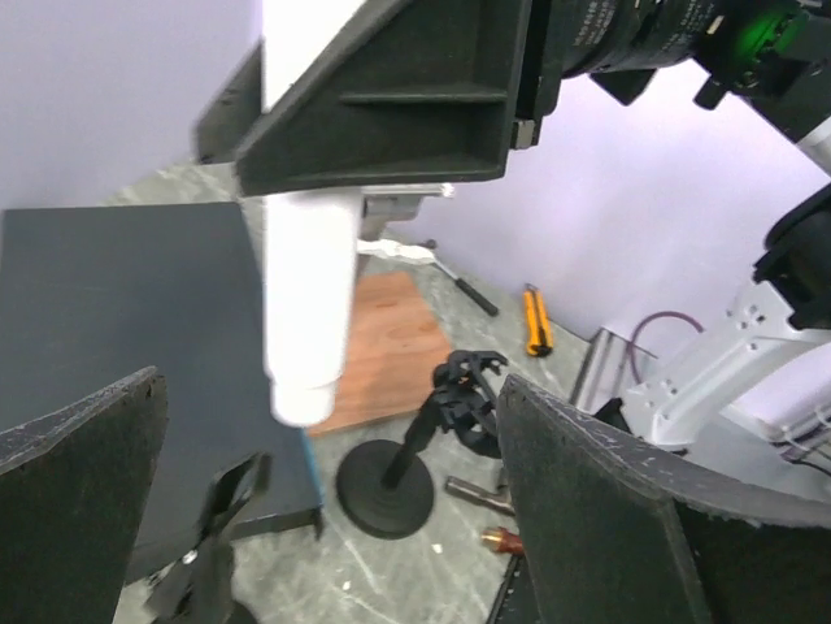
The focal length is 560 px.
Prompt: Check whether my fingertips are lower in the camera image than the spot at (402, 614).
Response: No.

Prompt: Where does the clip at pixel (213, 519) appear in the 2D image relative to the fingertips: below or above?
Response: Below.

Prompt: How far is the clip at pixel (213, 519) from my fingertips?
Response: About 12.1 cm.

